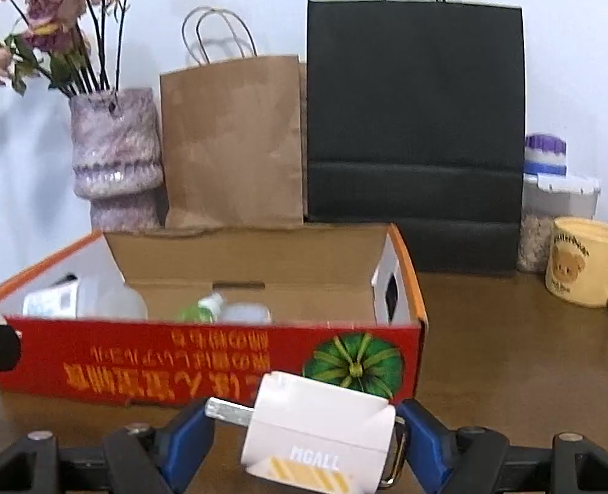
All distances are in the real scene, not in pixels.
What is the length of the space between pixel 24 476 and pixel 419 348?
216 millimetres

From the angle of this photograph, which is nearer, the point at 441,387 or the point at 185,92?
the point at 441,387

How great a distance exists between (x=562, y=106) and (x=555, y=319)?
0.336 meters

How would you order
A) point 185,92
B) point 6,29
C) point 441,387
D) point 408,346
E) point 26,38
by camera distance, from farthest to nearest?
point 6,29 > point 185,92 > point 26,38 > point 441,387 > point 408,346

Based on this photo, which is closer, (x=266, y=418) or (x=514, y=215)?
(x=266, y=418)

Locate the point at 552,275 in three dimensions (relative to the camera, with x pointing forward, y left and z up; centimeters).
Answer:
(45.3, -27.9, -2.6)

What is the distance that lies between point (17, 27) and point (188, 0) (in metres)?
0.357

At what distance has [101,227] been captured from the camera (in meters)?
0.600

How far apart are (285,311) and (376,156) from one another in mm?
208

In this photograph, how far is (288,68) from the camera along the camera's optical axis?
558 mm

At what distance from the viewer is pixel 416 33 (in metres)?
0.464

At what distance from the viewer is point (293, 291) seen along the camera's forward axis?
0.476 meters

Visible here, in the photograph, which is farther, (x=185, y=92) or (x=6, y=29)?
(x=6, y=29)

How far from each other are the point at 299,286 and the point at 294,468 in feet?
1.218

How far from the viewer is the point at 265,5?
0.581 metres

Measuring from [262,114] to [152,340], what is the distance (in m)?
0.385

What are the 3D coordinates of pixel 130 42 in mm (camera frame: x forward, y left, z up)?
(627, 270, 329)

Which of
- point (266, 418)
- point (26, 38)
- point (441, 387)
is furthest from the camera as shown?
point (26, 38)

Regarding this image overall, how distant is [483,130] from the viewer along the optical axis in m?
0.473

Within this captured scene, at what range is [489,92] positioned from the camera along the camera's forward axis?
0.460 metres

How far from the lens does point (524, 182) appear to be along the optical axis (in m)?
0.485

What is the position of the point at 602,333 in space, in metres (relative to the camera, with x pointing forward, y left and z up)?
(0.360, -0.286, -0.075)

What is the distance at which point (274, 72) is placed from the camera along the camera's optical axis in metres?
0.558
